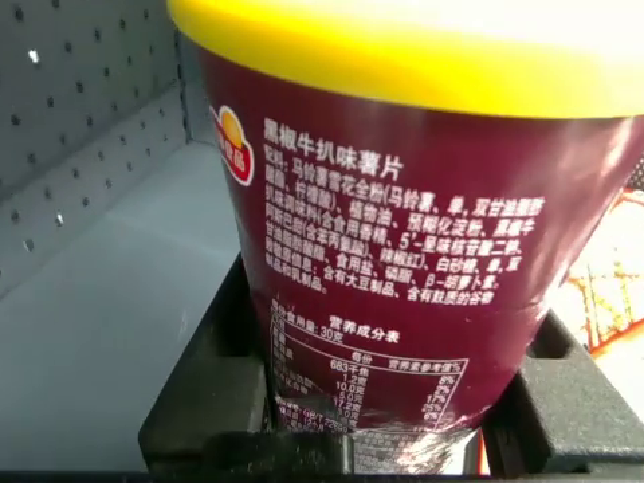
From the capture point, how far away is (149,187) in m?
0.32

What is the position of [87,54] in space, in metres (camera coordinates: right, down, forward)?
(-0.142, -0.114, 0.270)

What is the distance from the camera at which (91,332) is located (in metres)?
0.23

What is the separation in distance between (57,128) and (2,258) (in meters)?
0.08

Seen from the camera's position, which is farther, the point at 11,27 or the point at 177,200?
the point at 177,200

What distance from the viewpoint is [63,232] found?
0.28 m

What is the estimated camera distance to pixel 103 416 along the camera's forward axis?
200mm

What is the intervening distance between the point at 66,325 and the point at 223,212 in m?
0.12

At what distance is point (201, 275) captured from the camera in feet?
0.88

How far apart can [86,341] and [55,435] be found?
0.156 ft

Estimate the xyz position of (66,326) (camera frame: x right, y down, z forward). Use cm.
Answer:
(-13.2, 4.4, 22.8)

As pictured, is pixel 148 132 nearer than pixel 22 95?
No

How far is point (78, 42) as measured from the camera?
260mm

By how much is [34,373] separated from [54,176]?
0.418 ft

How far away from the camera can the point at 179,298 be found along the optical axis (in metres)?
0.25

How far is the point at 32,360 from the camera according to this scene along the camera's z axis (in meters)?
0.21

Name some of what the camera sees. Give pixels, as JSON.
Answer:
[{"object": "can", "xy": [400, 230]}]
